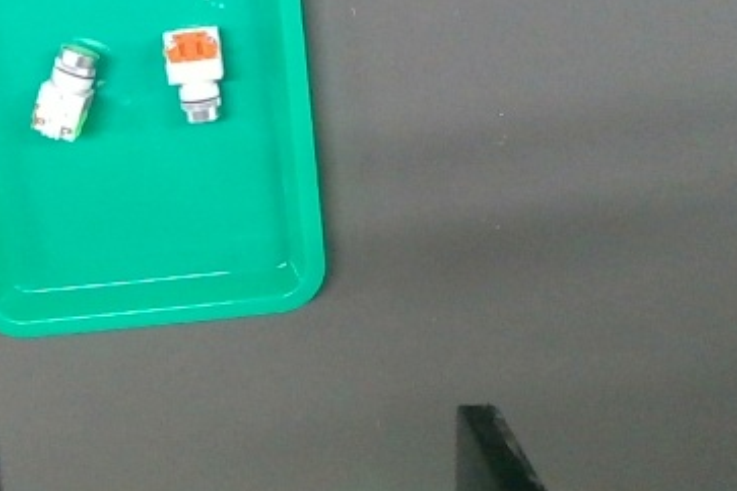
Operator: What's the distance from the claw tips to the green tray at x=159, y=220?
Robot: around 436 mm
